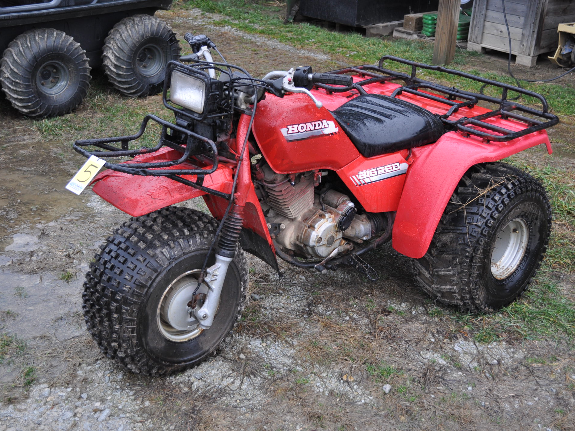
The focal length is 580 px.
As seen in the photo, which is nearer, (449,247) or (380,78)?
(449,247)

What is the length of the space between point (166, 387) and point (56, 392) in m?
0.51

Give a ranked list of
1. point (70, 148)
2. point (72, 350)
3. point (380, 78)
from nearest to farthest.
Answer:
point (72, 350)
point (380, 78)
point (70, 148)

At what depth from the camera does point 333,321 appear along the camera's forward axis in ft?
10.8

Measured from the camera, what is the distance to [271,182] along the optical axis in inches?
114

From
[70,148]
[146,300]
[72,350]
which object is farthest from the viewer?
[70,148]

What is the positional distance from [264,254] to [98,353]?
99 centimetres

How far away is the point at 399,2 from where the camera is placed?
10133 mm

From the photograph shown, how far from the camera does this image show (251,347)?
10.1 feet

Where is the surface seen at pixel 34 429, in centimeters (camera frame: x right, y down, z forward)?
(-110, 94, 256)

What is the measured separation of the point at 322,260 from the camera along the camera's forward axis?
3213 millimetres

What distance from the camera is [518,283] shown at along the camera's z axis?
346 cm

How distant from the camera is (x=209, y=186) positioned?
254 centimetres

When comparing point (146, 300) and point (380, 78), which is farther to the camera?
point (380, 78)

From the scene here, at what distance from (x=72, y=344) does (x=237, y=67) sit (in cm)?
169

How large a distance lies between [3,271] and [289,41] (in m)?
6.82

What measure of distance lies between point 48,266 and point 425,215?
241cm

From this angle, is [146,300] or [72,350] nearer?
[146,300]

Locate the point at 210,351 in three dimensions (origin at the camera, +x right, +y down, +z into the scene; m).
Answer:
(-0.38, 0.68, 2.89)

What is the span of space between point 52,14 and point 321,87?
3.76 metres

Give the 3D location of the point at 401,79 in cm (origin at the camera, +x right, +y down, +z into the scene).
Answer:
(79, -94, 400)

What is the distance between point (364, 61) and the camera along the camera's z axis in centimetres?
829

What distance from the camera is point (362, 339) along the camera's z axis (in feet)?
10.4
